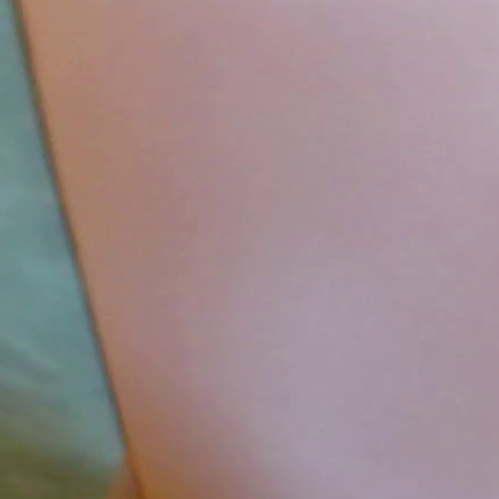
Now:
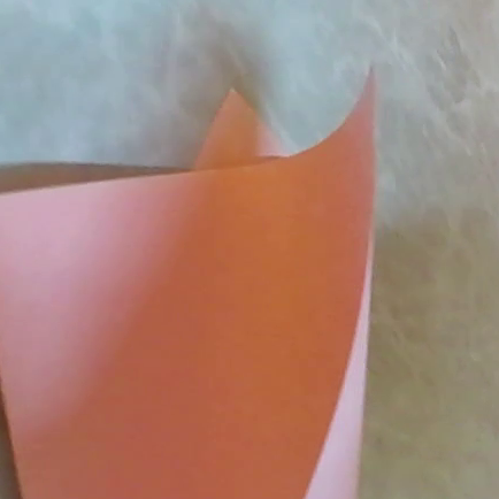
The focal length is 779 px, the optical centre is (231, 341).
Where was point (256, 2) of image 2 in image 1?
out of view
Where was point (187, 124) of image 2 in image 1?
out of view
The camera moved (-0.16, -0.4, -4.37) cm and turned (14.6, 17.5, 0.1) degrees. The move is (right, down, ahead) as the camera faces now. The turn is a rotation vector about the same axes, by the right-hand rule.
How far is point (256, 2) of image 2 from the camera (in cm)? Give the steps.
Match in image 1: out of view, so can't triangulate
Depth by eye ≈ 13.8 cm
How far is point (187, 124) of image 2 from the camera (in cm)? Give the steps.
Match in image 1: out of view, so can't triangulate
Depth by eye ≈ 12.6 cm
